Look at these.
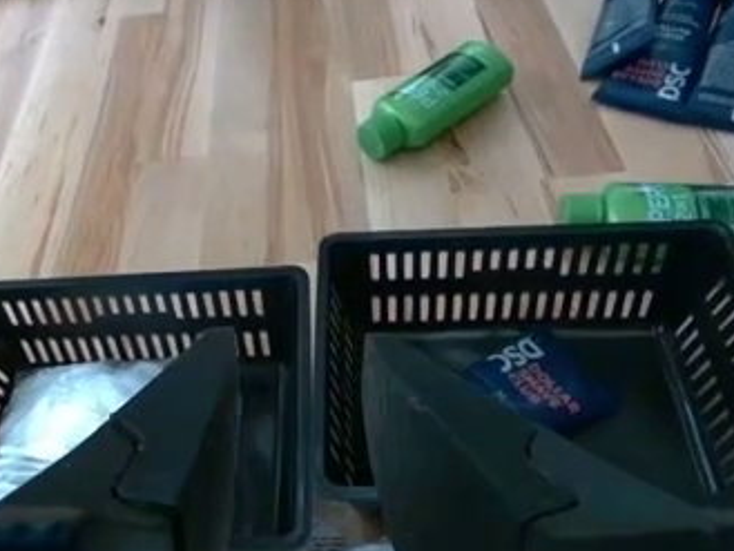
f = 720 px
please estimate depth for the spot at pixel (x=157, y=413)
7.4 centimeters.
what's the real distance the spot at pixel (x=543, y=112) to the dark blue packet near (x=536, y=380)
18.6 centimeters.
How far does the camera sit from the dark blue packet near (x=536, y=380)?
30.2 centimeters.
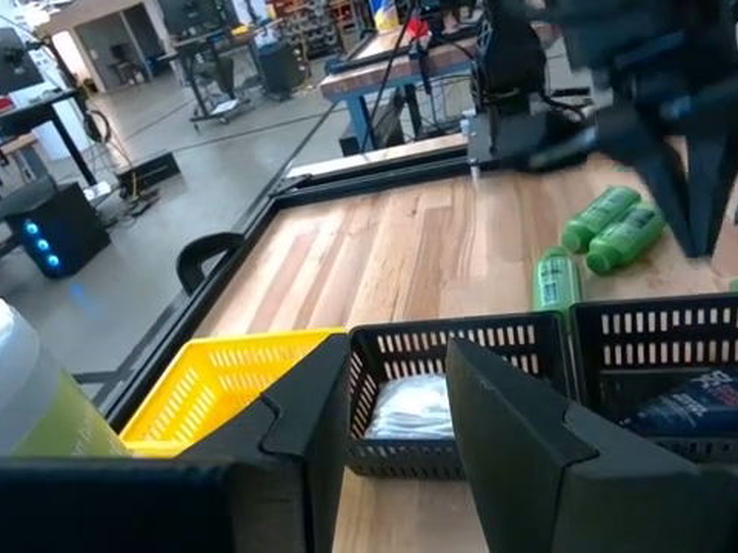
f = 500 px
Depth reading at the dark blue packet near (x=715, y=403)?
28.9 centimeters.
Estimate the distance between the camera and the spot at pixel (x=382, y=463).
31.2 centimeters.
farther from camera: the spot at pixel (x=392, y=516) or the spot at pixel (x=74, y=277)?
The spot at pixel (x=74, y=277).
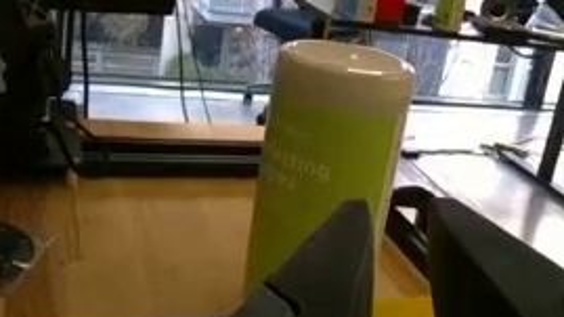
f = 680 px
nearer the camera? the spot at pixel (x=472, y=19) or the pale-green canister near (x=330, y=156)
The pale-green canister near (x=330, y=156).
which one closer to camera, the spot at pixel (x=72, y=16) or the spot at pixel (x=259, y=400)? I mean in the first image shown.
The spot at pixel (x=259, y=400).
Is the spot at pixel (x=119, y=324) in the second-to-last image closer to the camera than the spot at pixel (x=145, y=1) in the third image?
No.
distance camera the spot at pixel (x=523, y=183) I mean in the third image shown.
351.9 centimeters.
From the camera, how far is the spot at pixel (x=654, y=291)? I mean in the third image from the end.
31.8 centimeters.
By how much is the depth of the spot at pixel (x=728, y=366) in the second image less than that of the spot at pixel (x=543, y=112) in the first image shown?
10.3 centimeters.
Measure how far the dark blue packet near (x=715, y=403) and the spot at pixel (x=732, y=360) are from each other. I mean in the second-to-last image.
5.2 centimeters.
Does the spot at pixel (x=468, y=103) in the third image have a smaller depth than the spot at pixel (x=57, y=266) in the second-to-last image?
No.
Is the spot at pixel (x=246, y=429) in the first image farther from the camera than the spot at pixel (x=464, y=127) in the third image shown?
No.
